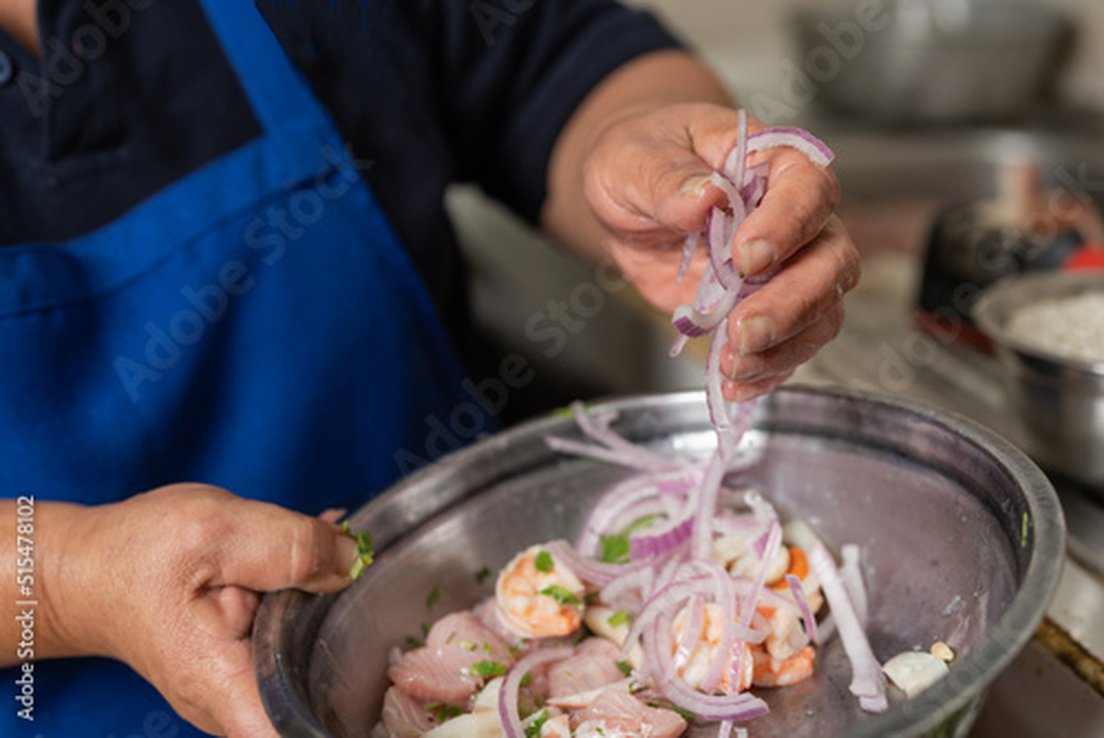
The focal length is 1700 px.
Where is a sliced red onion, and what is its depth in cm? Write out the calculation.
Location: (851, 633)
Endpoints: (818, 542), (879, 710)
Apparent size = √((879 - 818)² + (710 - 542)²) = 179 px
Physical size ≈ 7.0 cm
Depth = focal length · physical size / apparent size = 1700 · 7.0 / 179 = 66.5 cm
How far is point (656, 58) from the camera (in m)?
0.966
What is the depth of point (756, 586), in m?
0.680
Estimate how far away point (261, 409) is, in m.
0.842
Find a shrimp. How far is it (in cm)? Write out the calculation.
Location: (707, 650)
Endpoints: (683, 608), (736, 690)
Apparent size = √((736 - 683)² + (690 - 608)²) = 98 px
Physical size ≈ 3.8 cm
Depth = focal length · physical size / apparent size = 1700 · 3.8 / 98 = 65.9 cm
